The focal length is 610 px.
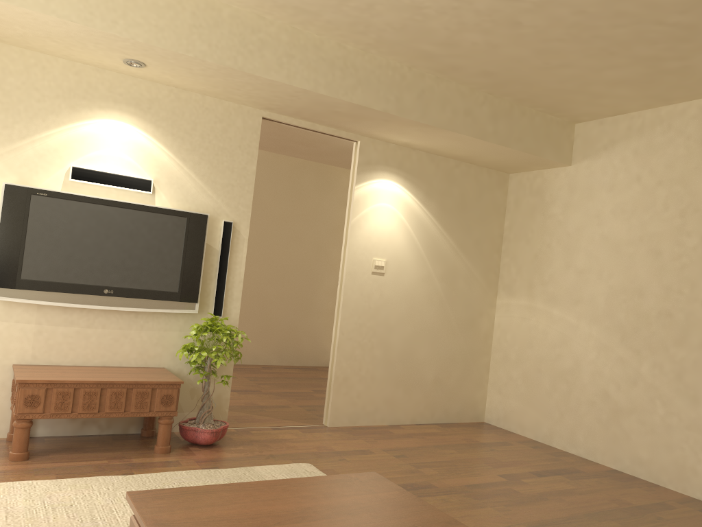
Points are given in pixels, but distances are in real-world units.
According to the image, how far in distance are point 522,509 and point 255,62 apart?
3363mm

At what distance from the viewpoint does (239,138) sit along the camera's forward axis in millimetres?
4855

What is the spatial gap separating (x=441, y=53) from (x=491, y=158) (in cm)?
164

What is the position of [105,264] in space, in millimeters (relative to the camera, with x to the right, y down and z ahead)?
(-1718, 7, 4261)

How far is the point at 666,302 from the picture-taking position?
478 centimetres

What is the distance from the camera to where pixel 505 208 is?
6374mm

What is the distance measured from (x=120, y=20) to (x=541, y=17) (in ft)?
8.28

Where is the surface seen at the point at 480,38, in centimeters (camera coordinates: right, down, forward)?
(87, -150, 406)

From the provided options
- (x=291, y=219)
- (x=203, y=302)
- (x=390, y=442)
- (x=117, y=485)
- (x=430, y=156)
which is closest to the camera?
(x=117, y=485)

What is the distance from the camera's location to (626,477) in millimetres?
4792

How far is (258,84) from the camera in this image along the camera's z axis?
429 centimetres

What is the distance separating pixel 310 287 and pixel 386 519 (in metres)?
6.80

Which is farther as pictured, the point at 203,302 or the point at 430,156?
the point at 430,156

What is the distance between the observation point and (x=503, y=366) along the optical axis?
6.17m

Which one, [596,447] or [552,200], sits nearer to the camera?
[596,447]

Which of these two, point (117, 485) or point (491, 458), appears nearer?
point (117, 485)

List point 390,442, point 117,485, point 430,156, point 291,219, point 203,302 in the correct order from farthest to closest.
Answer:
1. point 291,219
2. point 430,156
3. point 390,442
4. point 203,302
5. point 117,485

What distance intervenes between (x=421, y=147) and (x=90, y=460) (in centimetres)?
374

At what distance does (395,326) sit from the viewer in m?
5.70

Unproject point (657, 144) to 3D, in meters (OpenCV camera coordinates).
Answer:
(2.51, -0.98, 4.99)

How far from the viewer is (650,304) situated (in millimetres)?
4889

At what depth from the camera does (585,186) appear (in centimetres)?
555

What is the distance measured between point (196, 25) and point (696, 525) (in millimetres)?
4474
